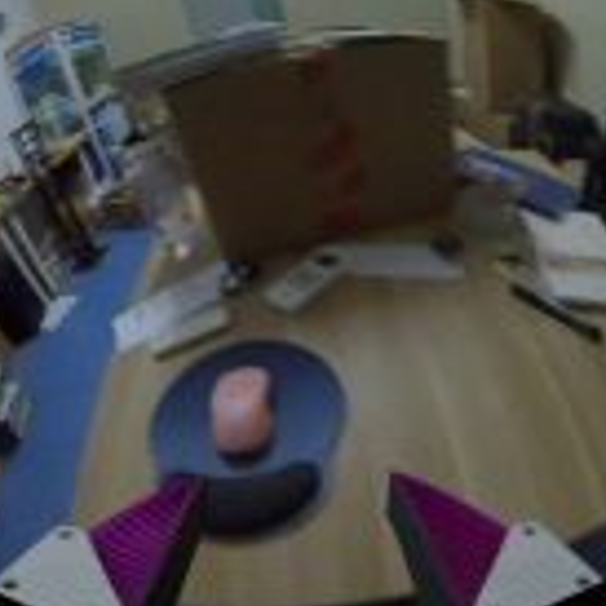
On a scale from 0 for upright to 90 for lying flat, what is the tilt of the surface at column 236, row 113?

2 degrees

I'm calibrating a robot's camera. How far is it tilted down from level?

41 degrees

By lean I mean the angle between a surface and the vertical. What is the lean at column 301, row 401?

89 degrees

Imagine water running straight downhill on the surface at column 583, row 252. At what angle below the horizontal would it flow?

1 degree

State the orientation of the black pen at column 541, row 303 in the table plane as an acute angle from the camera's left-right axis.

50 degrees

